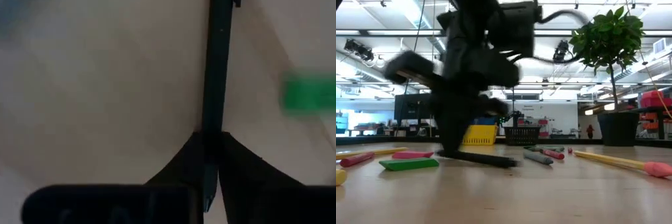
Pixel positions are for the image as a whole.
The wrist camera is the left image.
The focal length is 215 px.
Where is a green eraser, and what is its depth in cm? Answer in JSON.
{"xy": [325, 94], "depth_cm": 11.4}
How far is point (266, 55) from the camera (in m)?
0.109
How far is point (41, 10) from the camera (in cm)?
8.6
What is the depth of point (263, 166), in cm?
6.8
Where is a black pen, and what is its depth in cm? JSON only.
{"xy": [214, 66], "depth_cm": 9.9}
